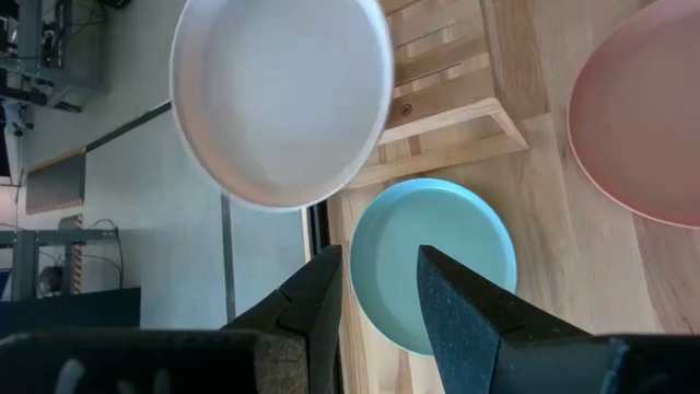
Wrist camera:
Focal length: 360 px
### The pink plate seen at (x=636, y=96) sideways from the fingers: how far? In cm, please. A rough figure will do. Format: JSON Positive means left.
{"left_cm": -23}

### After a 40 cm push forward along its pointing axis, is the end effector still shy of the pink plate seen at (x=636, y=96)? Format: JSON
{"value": false}

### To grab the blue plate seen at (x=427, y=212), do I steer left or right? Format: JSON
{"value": "right"}

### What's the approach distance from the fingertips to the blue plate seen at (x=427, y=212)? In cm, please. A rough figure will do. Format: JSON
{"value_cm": 27}

